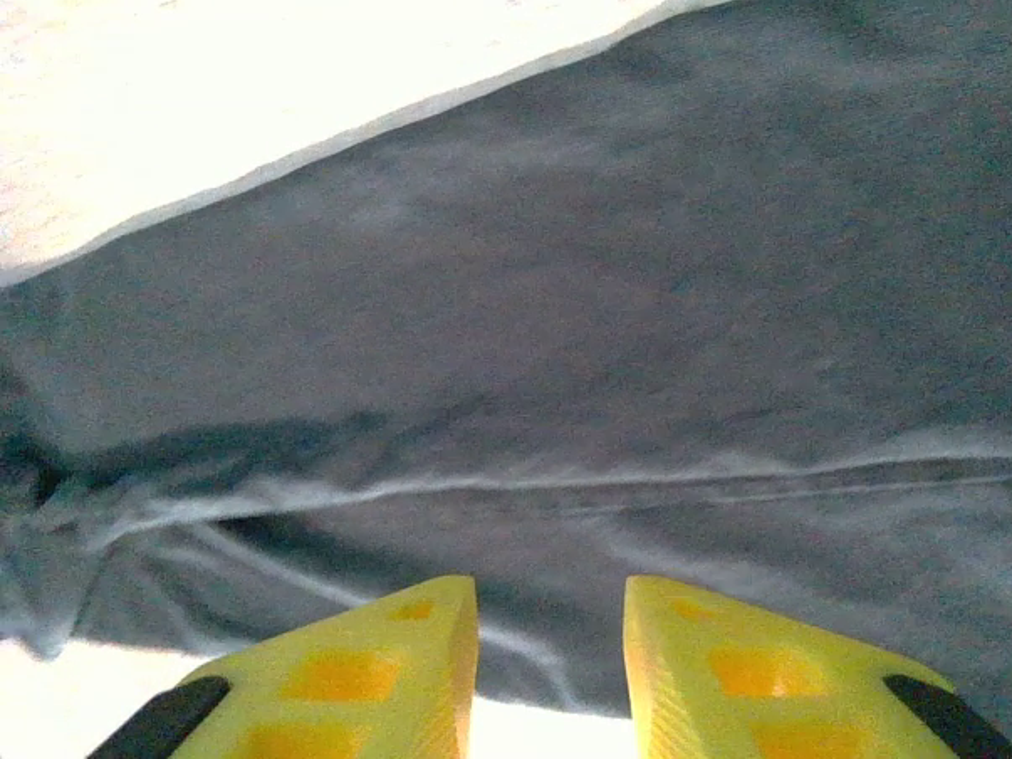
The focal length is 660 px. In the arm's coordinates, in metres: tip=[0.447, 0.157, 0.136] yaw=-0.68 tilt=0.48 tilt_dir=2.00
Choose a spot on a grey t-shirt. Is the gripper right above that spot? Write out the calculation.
Grey t-shirt: at (588, 341)
Going straight down, the gripper lands at: (718, 385)
Offset right in the image ≈ -0.043 m
Offset up in the image ≈ 0.010 m
Image right, in the arm's axes = (cos(yaw), sin(yaw)) = (cos(-0.68), sin(-0.68)) = (0.778, -0.629)
Image up, in the arm's axes = (-sin(yaw), cos(yaw)) = (0.629, 0.778)
Move = offset right * image right + offset up * image up = -0.043 * (0.778, -0.629) + 0.010 * (0.629, 0.778) = (-0.027, 0.035) m
Goal = tip + move = (0.447, 0.157) + (-0.027, 0.035) = (0.420, 0.192) m
Length of the move = sqrt((-0.027)^2 + 0.035^2) = 0.044 m
Lined up (within 0.02 m)? 0.044 >= 0.02, so no
